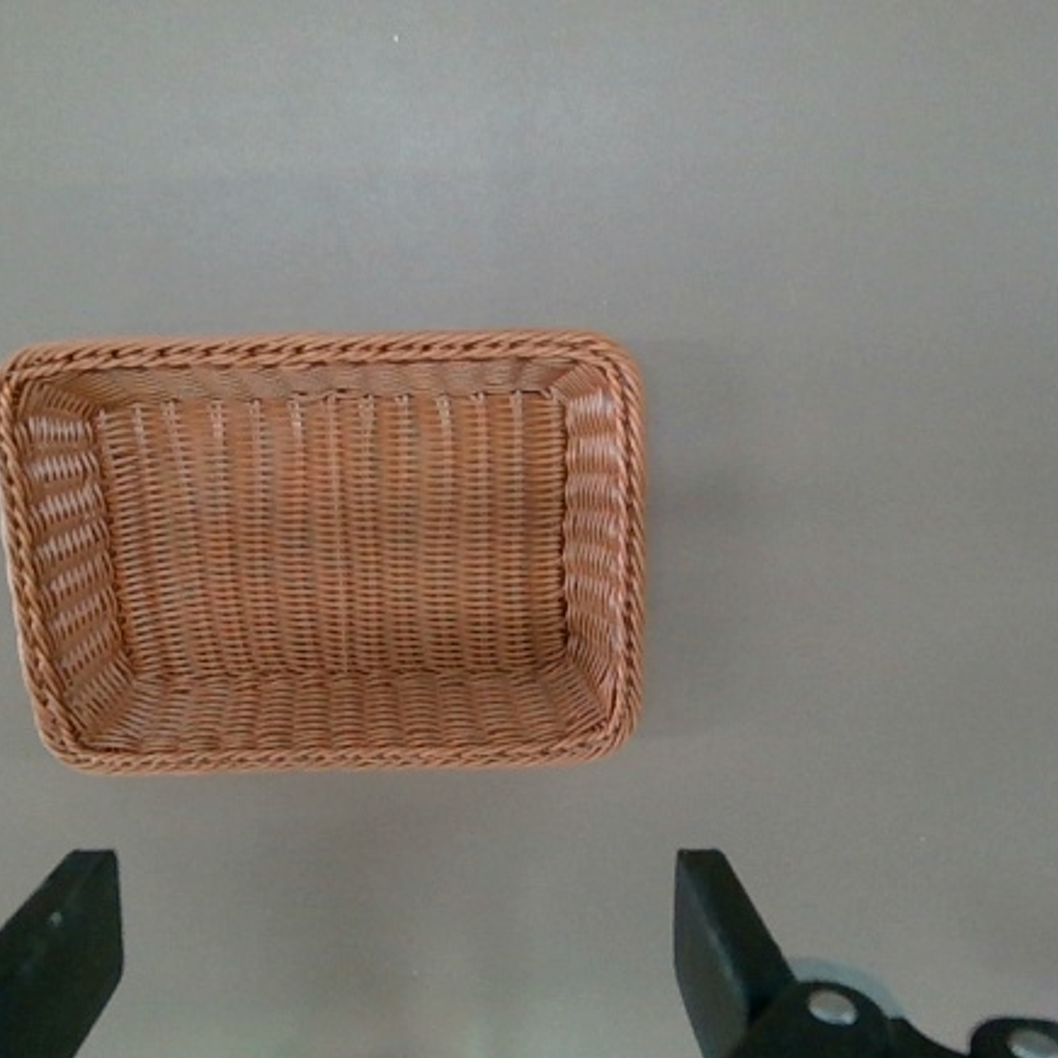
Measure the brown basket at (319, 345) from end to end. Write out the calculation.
Real size ≈ 34.3 cm
Edge pixels: (7, 559), (645, 543)
Apparent size = √((645 − 7)² + (559 − 543)²) = 638 px
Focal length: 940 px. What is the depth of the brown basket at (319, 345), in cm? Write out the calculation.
Distance from the camera = focal length × real size ÷ apparent size = 940 × 34.3 ÷ 638 = 50.5 cm
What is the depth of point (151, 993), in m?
0.638
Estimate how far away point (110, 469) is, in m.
0.552
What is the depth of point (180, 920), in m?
0.626
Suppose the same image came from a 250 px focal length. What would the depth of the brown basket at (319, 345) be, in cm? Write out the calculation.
Distance from the camera = focal length × real size ÷ apparent size = 250 × 34.3 ÷ 638 = 13.4 cm
